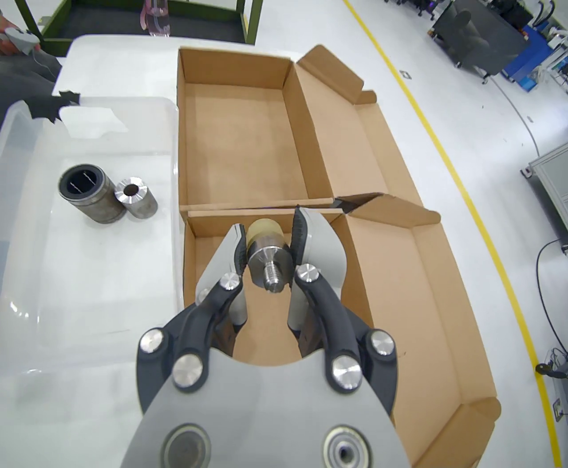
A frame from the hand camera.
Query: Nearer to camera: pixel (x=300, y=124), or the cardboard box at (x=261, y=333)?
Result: cardboard box at (x=261, y=333)
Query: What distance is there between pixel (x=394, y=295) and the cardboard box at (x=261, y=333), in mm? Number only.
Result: 196
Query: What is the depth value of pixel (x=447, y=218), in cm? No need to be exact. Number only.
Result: 134
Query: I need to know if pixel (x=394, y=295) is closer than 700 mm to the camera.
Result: yes
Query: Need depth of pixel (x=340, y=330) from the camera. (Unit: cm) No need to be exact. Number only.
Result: 7
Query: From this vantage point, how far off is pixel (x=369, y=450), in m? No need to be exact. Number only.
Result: 0.04
